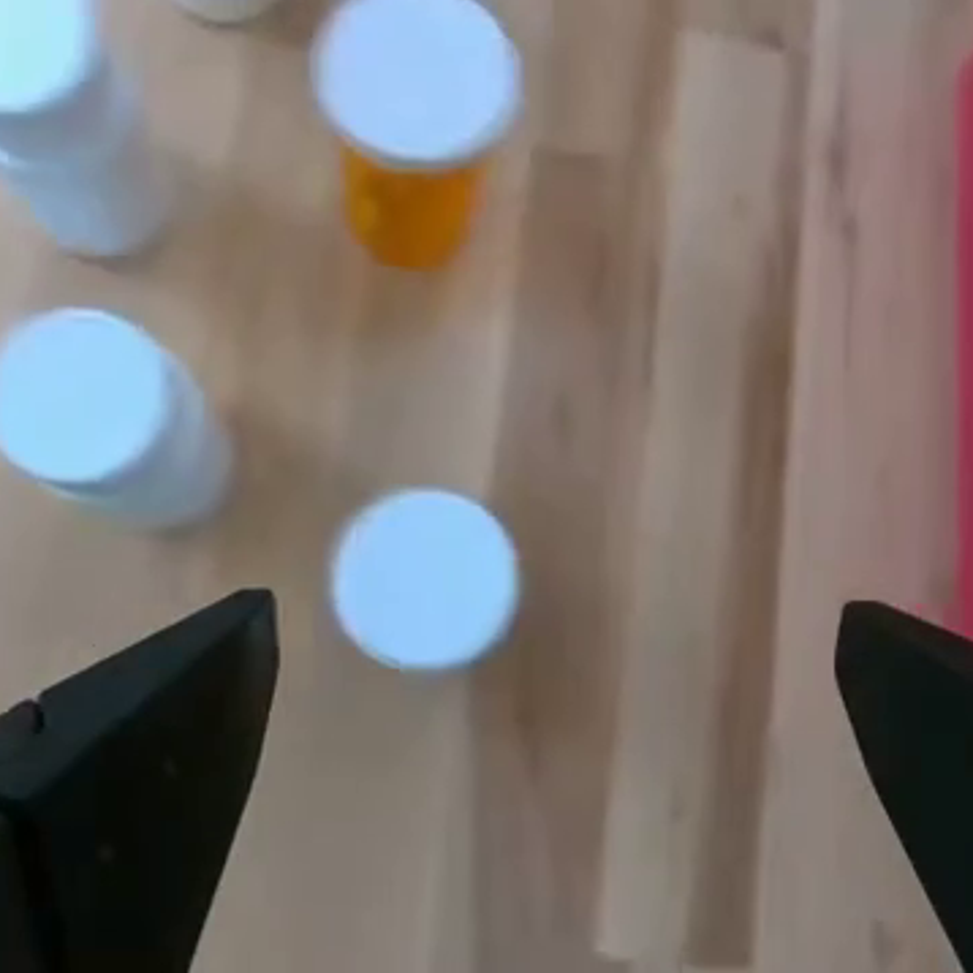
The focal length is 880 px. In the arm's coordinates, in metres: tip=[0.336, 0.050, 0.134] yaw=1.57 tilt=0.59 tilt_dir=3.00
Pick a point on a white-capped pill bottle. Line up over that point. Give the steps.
White-capped pill bottle: at (425, 577)
Where the gripper would land: (487, 677)
Offset right in the image ≈ -0.018 m
Offset up in the image ≈ 0.017 m
Image right, in the arm's axes = (cos(yaw), sin(yaw)) = (cos(1.57), sin(1.57)) = (0.001, 1.000)
Image up, in the arm's axes = (-sin(yaw), cos(yaw)) = (-1.000, 0.001)
Move = offset right * image right + offset up * image up = -0.018 * (0.001, 1.000) + 0.017 * (-1.000, 0.001) = (-0.017, -0.018) m
Target = tip + move = (0.336, 0.050) + (-0.017, -0.018) = (0.319, 0.032) m
Distance to move = sqrt((-0.017)^2 + (-0.018)^2) = 0.025 m
Lined up already (within 0.02 m)? 0.025 >= 0.02, so no
